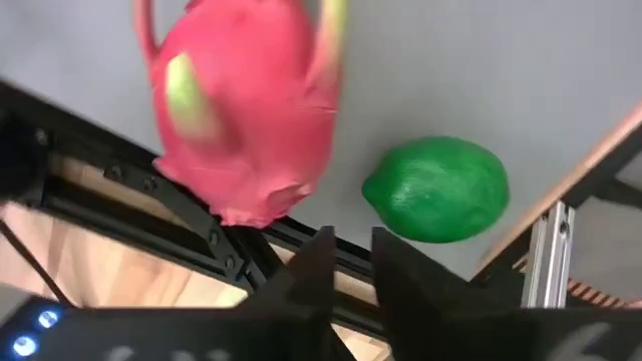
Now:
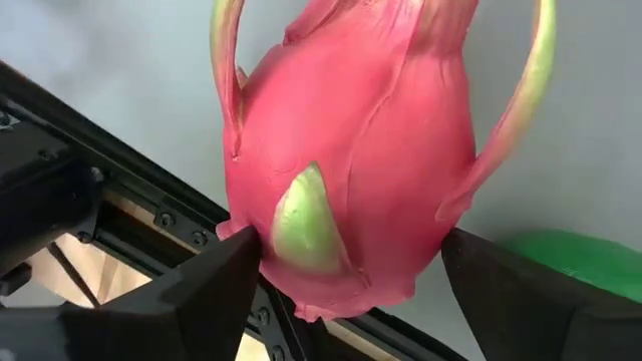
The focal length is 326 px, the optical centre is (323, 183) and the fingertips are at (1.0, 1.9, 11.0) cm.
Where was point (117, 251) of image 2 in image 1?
[67, 214]
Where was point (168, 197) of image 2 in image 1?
[114, 152]
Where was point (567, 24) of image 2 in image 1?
out of view
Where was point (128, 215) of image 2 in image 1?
[74, 184]
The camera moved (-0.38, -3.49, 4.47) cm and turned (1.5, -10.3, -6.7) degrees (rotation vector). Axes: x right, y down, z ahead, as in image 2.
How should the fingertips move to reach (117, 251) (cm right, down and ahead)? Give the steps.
Same point in image 1: (67, 214)
Lens distortion: small
Corrected for the turn = (67, 214) rotated by (-1.5, 10.3, 6.7) degrees = (148, 195)
Disparity in y = 195 - 251 = -56 px
Pixels from centre = 195 - 183 = 12 px
Depth = (focal length * move down - pixels from centre * move ahead) / disparity = (326 * (-3.49) - 12 * 4.47) / (-56) = (-1137.74 - 53.64) / (-56) = -1191.38 / (-56) = 21.3 cm
Right of the camera: about -13.7 cm
Down from the camera: about 4.5 cm
From the fingertips = (right, down, depth) - fingertips = (-13.7, 4.5, 21.3) - (1.0, 1.9, 11.0) = (-14.7, 2.6, 10.3) cm
Would the fingertips close on that exact spot? no
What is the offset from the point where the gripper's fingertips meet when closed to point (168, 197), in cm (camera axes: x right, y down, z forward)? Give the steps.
Same point in image 1: (114, 152)
Lens distortion: small
Corrected for the turn = (114, 152) rotated by (-1.5, 10.3, 6.7) degrees = (193, 144)
Disparity in y = 144 - 197 = -53 px
Pixels from centre = 144 - 183 = -39 px
Depth = (focal length * move down - pixels from centre * move ahead) / disparity = (326 * (-3.49) - (-39) * 4.47) / (-53) = (-1137.74 - (-174.33)) / (-53) = -963.41 / (-53) = 18.2 cm
Right of the camera = (x - centre x) * depth / focal length = (168 - 323) * 18.2 / 326 = -8.7 cm
Down from the camera = (y - centre y) * depth / focal length = (197 - 183) * 18.2 / 326 = 0.8 cm
From the fingertips = (right, down, depth) - fingertips = (-8.7, 0.8, 18.2) - (1.0, 1.9, 11.0) = (-9.7, -1.1, 7.2) cm
Would the fingertips close on that exact spot? no
